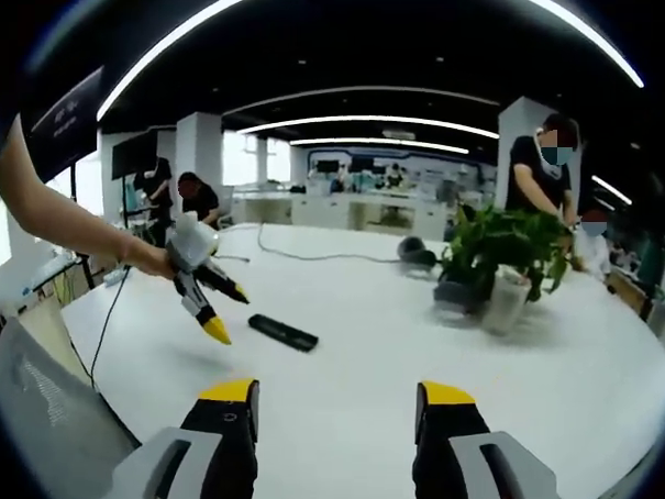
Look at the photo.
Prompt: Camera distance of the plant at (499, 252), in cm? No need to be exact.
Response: 40 centimetres.

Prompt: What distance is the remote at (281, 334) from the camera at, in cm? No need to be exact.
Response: 38 centimetres.

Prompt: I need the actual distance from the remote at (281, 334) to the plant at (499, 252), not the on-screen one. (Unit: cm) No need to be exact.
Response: 47 centimetres.

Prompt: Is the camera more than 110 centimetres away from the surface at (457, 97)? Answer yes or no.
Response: Yes.

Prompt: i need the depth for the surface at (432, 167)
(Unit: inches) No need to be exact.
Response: 199 inches.

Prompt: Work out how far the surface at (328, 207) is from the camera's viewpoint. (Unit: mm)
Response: 2836 millimetres.

